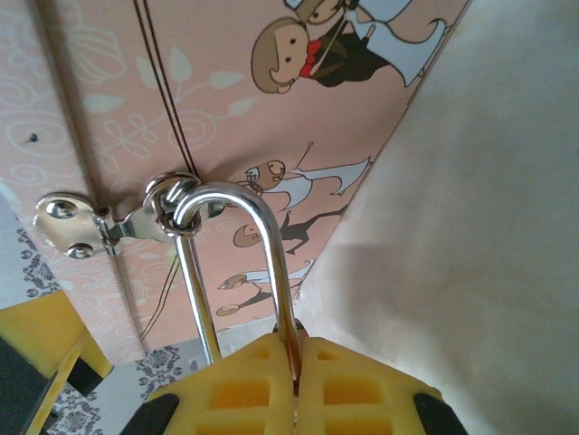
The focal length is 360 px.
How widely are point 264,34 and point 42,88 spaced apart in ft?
0.13

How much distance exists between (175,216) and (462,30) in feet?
0.24

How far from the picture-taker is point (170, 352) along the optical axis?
611 millimetres

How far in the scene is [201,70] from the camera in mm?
68

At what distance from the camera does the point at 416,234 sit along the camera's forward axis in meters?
0.09

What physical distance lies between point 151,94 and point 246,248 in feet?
0.20

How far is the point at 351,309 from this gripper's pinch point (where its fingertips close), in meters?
0.04

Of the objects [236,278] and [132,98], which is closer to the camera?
[132,98]

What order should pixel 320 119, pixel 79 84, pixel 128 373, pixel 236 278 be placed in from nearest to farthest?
1. pixel 79 84
2. pixel 320 119
3. pixel 236 278
4. pixel 128 373

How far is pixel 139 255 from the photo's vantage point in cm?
10.3

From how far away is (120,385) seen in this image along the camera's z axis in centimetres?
57.6

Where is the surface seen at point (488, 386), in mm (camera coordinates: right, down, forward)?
(44, 36, 77)

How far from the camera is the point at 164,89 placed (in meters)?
0.07

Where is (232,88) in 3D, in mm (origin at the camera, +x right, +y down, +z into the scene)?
(-12, -27, 74)

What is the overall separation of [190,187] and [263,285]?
0.218ft

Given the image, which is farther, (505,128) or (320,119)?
(320,119)

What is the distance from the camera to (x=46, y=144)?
6.9 centimetres

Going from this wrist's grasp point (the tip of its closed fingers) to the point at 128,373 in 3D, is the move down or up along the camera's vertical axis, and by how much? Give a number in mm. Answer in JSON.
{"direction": "down", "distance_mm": 216}

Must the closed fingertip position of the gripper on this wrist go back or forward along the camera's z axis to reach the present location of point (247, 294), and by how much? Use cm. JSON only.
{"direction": "forward", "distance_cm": 5.1}

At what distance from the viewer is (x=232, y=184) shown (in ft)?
0.28

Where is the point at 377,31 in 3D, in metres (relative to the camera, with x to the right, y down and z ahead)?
(0.018, -0.038, 0.070)

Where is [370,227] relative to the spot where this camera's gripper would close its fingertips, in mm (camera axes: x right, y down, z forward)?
(24, -33, 15)

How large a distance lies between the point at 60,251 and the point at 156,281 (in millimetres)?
32

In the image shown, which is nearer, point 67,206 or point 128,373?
point 67,206

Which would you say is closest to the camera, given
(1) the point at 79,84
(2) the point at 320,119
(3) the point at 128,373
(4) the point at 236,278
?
(1) the point at 79,84

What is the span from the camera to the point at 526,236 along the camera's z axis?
0.212 feet
